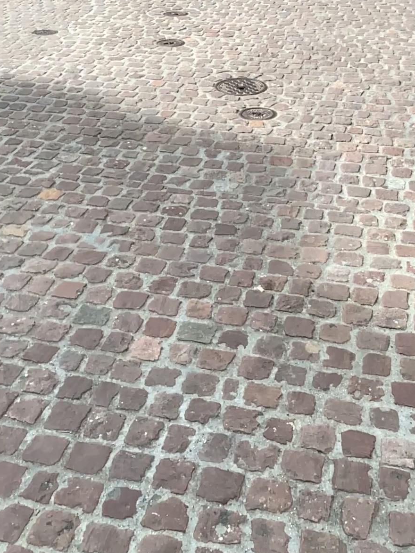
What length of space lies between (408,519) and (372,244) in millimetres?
1282

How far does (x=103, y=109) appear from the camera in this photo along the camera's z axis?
4.01 m

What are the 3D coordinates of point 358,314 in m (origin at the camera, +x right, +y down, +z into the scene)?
(0.48, 0.12, 2.42)

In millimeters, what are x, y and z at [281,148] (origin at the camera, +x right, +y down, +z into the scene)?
(351, -611, 3570)

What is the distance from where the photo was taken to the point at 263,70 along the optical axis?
4561 millimetres

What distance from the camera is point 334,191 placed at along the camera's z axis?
10.5ft

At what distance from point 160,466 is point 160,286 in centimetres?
83

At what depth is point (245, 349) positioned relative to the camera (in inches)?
89.0

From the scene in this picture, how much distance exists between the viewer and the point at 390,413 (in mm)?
2025

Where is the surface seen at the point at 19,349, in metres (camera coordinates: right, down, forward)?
(-0.56, 0.22, 2.24)

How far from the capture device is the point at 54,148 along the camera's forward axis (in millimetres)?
3565

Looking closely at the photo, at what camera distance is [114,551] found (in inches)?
64.4

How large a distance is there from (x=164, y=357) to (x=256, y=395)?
31cm

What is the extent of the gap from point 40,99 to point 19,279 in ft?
6.15

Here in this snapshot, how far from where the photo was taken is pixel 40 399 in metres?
2.06

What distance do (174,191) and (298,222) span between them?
22.4 inches

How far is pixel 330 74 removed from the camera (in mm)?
4501
